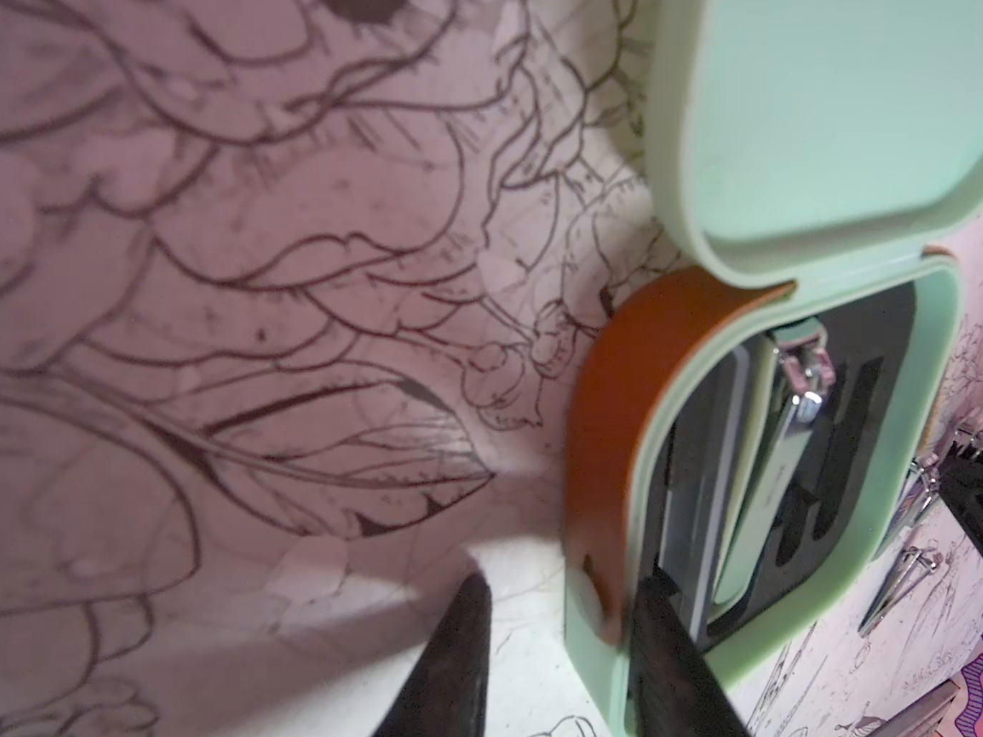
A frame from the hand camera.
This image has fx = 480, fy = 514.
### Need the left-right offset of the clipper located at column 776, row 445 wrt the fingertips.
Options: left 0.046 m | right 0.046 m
right 0.046 m

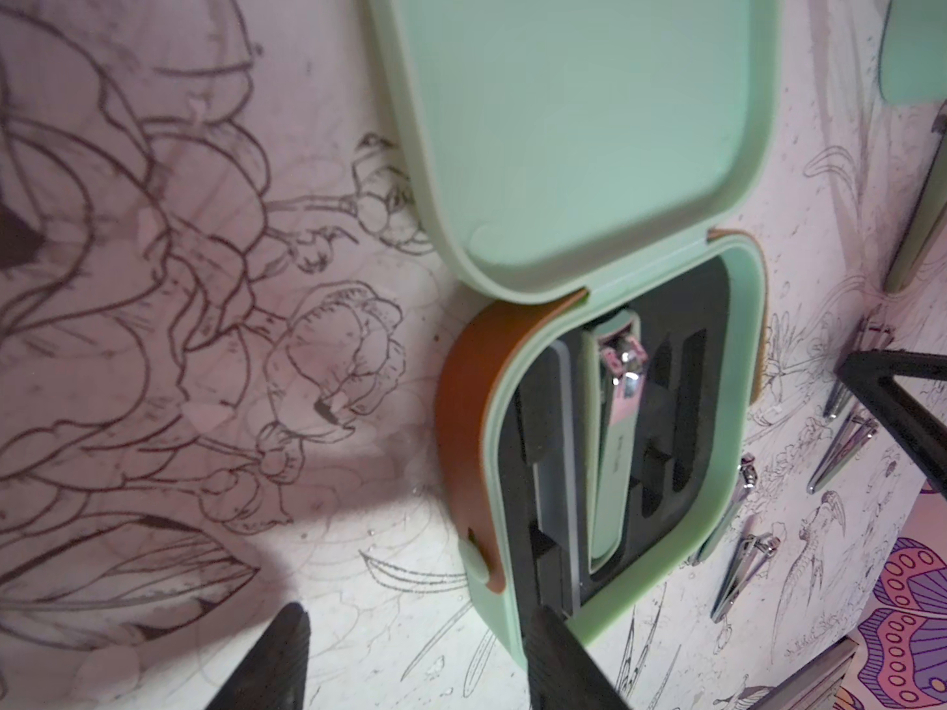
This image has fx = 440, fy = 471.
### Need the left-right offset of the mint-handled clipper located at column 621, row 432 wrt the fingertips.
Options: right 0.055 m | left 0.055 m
right 0.055 m

